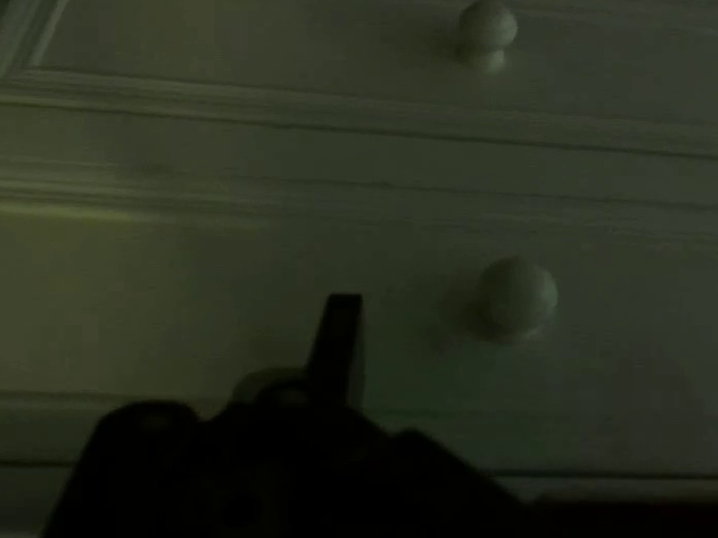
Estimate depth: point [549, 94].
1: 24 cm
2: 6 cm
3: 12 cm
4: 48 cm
1
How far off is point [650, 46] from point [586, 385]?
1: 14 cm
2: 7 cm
1
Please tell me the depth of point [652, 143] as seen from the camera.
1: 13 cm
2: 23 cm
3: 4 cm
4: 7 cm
2
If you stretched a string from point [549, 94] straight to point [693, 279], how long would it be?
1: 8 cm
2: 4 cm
1
